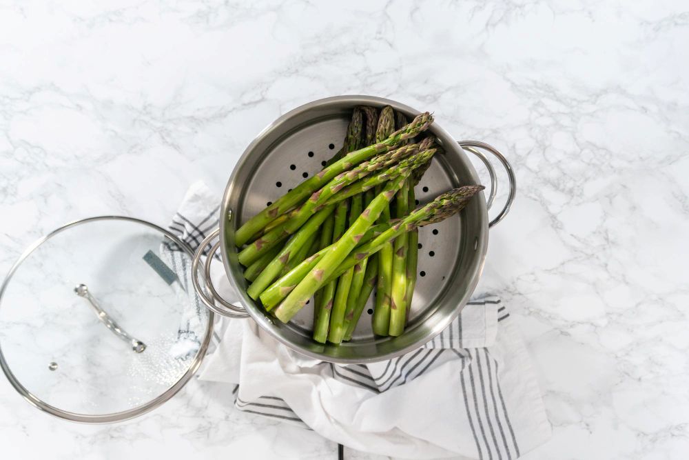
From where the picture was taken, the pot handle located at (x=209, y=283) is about 24 inches away.
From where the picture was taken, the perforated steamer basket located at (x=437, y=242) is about 26 inches away.
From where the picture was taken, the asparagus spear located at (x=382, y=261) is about 25 inches away.
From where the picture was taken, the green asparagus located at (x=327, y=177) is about 24 inches away.
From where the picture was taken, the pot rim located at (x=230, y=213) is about 25 inches away.
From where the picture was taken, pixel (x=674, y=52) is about 28 inches away.
